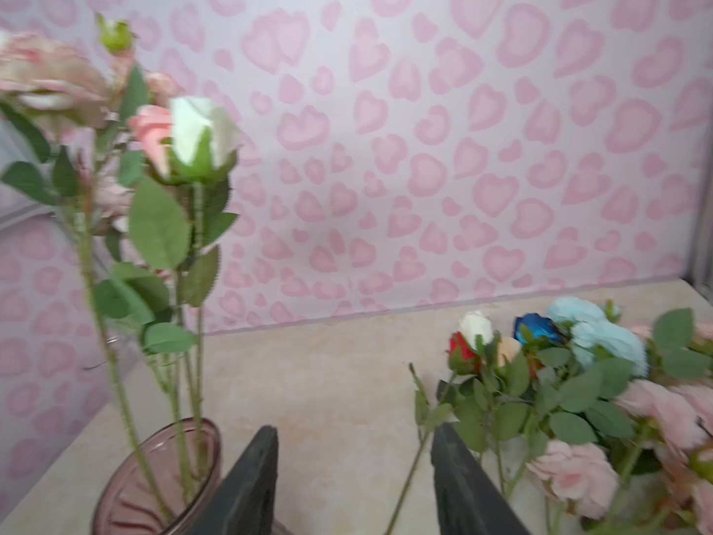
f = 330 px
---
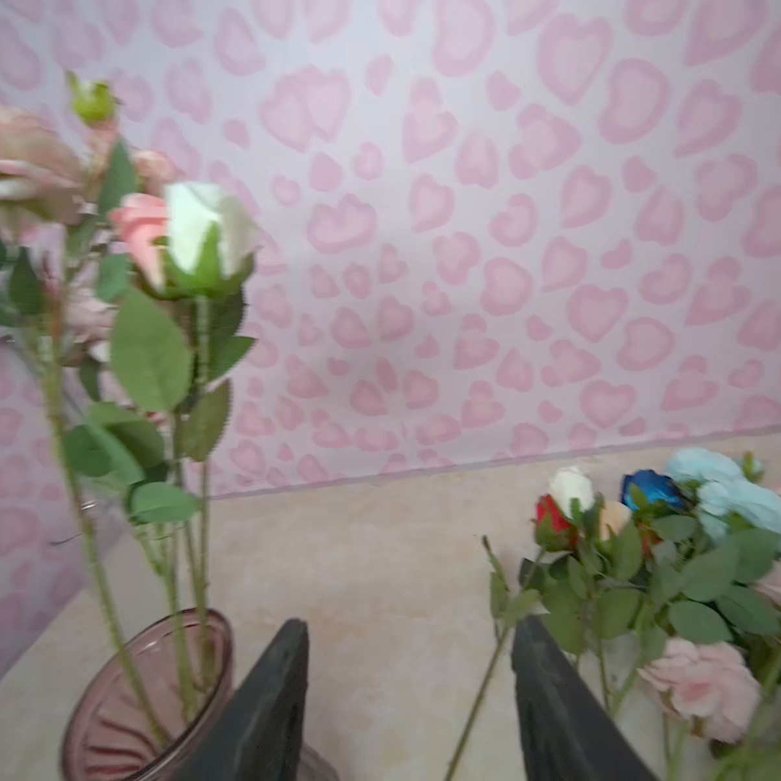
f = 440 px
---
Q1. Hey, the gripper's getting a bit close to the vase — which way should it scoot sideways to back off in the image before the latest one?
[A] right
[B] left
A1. A

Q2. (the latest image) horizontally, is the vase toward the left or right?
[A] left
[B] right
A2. A

